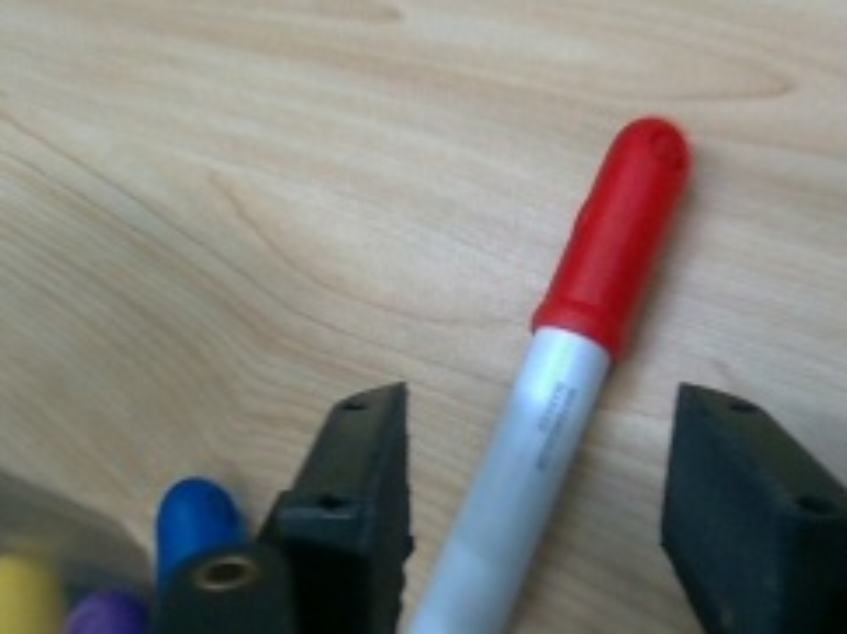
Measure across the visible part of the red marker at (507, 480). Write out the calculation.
Physical span ≈ 1.4 cm
Endpoints: (480, 470), (555, 500)
Span in the image = √((555 - 480)² + (500 - 470)²) = 81 px
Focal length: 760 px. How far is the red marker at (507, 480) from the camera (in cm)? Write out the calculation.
Distance from the camera = focal length × physical span / span in the image = 760 × 1.4 / 81 = 13.1 cm
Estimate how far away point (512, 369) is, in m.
0.149
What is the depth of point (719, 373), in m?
0.136
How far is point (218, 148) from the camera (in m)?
0.196
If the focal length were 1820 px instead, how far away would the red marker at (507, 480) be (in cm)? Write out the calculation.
Distance from the camera = focal length × physical span / span in the image = 1820 × 1.4 / 81 = 31.5 cm
